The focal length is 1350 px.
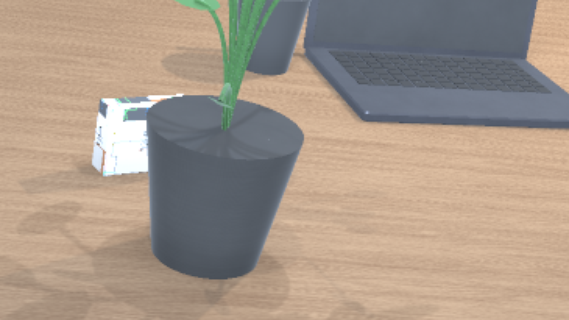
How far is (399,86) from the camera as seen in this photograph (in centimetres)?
163.0

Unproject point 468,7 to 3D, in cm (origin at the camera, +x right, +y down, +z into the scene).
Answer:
(24.0, -19.9, 176.2)

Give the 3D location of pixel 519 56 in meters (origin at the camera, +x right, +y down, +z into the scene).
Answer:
(0.315, -0.138, 1.813)

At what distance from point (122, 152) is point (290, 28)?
1.249ft

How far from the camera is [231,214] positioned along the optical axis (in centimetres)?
110.6

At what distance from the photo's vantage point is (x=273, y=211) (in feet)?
3.736

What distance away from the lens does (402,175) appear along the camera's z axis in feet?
4.635

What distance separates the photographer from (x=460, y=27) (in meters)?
1.768

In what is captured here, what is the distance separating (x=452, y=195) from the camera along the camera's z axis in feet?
4.549

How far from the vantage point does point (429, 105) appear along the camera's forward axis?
1587 mm

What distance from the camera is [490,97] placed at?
1.649 metres
